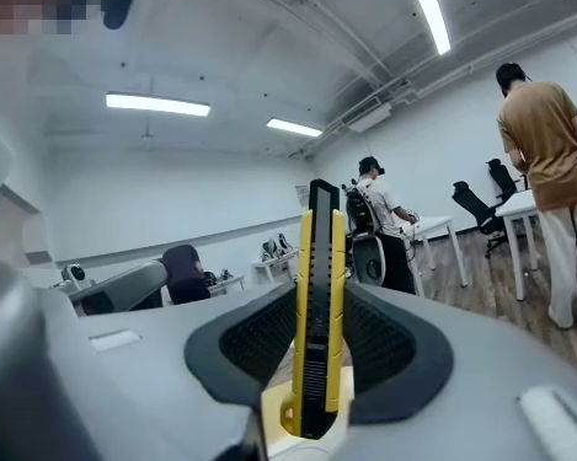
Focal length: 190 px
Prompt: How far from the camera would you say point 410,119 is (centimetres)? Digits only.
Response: 242.0

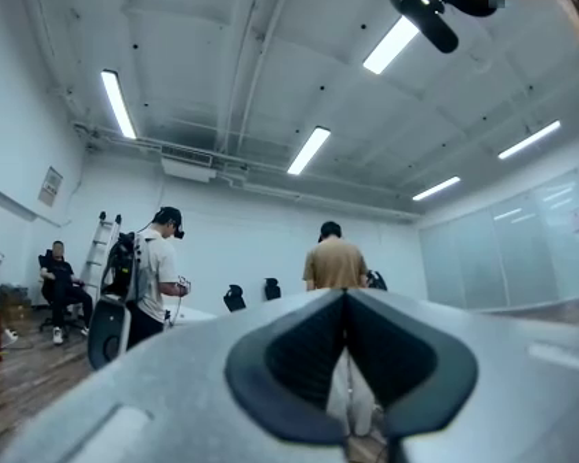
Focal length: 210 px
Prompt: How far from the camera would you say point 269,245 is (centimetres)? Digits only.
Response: 363.8

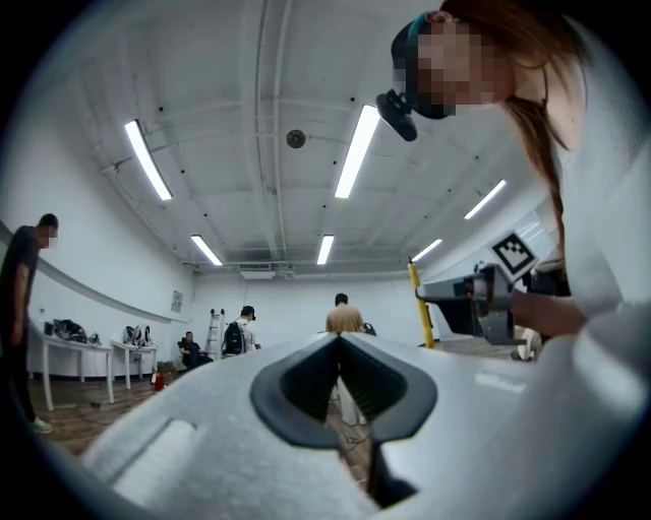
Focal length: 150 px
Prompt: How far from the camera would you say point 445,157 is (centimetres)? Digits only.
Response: 210.3

